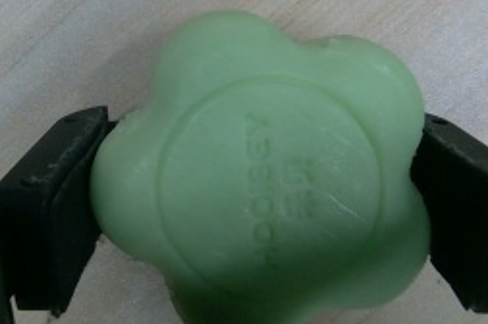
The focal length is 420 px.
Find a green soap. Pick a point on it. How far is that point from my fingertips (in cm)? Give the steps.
Where the fingertips would meet: pixel (248, 136), depth ≈ 11.4 cm
Green soap: pixel (255, 195), depth ≈ 6.3 cm
Forward = object depth − fingertip depth = 6.3 − 11.4 = -5.1 cm
Right of the fingertips ≈ -0.3 cm
Down from the fingertips ≈ 0.6 cm
Distance = √(forward² + right² + down²) = √((-5.1)² + (-0.3)² + 0.6²) = 5.1 cm
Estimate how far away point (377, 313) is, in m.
0.108
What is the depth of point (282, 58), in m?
0.063
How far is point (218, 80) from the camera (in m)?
0.062
